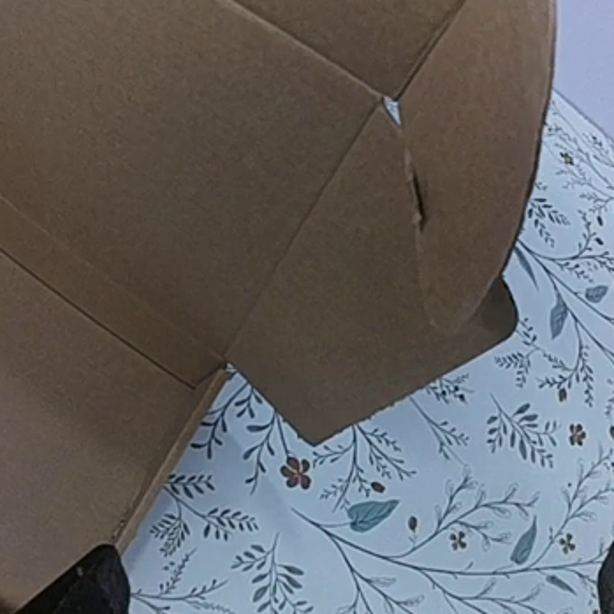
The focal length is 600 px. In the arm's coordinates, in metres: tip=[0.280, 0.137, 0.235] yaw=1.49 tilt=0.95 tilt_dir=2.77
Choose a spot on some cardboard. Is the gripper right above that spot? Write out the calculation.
Cardboard: at (210, 102)
Spot straight below the gripper: (206, 557)
Gap right in the picture ≈ -0.031 m
Gap up in the picture ≈ 0.114 m
Picture right, in the arm's axes = (cos(yaw), sin(yaw)) = (cos(1.49), sin(1.49)) = (0.081, 0.997)
Picture up, in the arm's axes = (-sin(yaw), cos(yaw)) = (-0.997, 0.081)
Move = gap right · picture right + gap up · picture up = -0.031 · (0.081, 0.997) + 0.114 · (-0.997, 0.081) = (-0.116, -0.022) m
Target = tip + move = (0.280, 0.137) + (-0.116, -0.022) = (0.164, 0.115) m
Distance to move = √((-0.116)² + (-0.022)²) = 0.118 m
Lined up (within 0.02 m)? 0.118 ≥ 0.02, so no
